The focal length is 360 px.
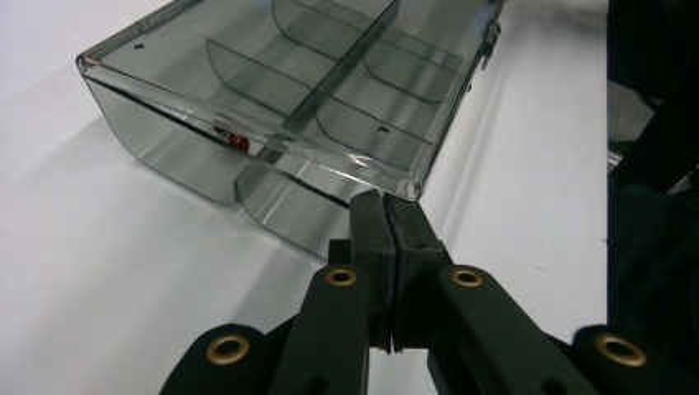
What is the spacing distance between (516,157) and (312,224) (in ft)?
0.45

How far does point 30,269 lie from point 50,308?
18 millimetres

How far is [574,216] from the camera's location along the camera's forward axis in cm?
18.9

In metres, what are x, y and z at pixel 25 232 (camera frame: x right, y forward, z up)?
(-0.124, 0.135, -0.013)

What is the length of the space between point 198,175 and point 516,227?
150 millimetres

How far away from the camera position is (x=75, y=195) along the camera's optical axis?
0.15 meters

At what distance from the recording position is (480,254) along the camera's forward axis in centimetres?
16.6

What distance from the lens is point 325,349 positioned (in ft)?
0.18

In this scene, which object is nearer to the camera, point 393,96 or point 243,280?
point 243,280

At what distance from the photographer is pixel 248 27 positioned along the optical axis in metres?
0.20

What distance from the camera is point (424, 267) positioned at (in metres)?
0.08

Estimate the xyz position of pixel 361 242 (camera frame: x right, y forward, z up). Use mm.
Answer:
(3, 80, -10)

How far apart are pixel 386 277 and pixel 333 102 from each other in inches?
5.49

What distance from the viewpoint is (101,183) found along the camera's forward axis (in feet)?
0.50

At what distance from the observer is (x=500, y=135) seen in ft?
0.70

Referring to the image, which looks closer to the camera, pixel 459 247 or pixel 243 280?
pixel 243 280

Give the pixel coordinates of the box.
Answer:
[314,81]

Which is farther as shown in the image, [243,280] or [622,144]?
[622,144]
